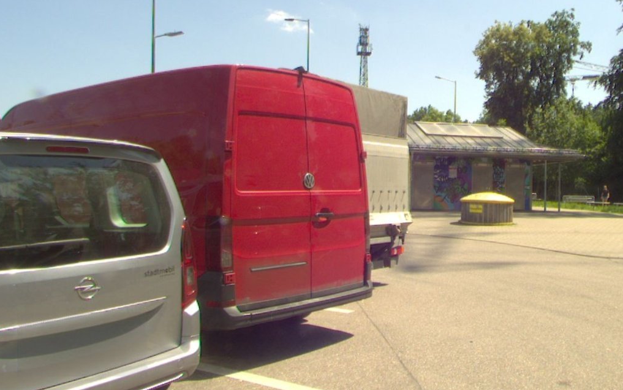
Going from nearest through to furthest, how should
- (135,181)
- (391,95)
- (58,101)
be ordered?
1. (135,181)
2. (58,101)
3. (391,95)

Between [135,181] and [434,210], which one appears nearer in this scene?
[135,181]

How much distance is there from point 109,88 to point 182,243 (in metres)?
2.86

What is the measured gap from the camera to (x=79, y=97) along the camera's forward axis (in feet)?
22.6

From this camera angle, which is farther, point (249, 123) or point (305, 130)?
point (305, 130)

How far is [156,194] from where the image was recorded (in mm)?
4092

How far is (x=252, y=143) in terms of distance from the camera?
5.25 meters

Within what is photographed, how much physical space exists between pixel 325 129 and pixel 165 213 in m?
2.15

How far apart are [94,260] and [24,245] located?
1.33 feet

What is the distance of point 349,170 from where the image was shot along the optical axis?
19.9ft

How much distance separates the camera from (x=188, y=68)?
18.1 feet

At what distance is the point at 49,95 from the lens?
7.49 m

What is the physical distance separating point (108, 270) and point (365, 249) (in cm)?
306

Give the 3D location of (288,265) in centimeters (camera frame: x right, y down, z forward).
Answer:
(-19, 59, 542)

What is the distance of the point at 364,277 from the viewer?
6172 mm

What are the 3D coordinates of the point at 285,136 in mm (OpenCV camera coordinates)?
(-225, -500, 5459)

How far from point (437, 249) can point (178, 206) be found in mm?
11109

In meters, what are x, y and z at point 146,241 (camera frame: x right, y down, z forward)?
(-1.01, 0.28, 3.96)

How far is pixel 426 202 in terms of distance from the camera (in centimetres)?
2876

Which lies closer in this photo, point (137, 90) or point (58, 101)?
point (137, 90)

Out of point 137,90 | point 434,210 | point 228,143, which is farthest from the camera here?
point 434,210

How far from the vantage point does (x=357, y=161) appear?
6.17 metres

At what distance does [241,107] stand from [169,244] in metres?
1.51
